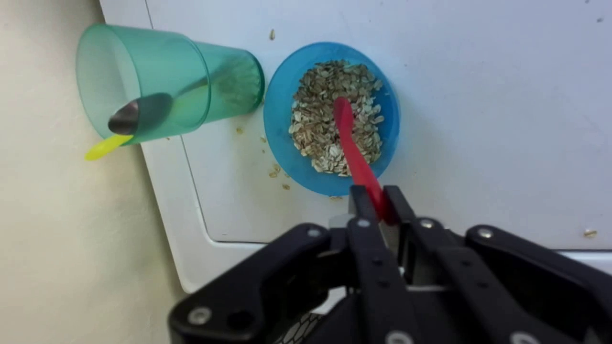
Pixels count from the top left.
Q1. What's the range from the camera to the wall @ (x=61, y=230)?
A1. 0.461 meters

Q2. Find which of point (x=454, y=194) and the dark spoon @ (x=124, y=119) lies farther from the camera.
A2. Point (x=454, y=194)

Q3. the depth at the oats @ (x=318, y=91)?
A3. 0.304 meters

Q4. How far away from the viewer does the bowl @ (x=278, y=112) sit?
A4. 0.313 meters

Q5. Looking at this photo, what's the depth of point (x=227, y=15)?
A5. 0.357 meters

Q6. camera distance: point (x=103, y=249) less than point (x=14, y=254)? Yes or no?
A6. No

Q7. Is the separation between point (x=17, y=191) and the camera under 0.3 meters? Yes or no?
A7. No

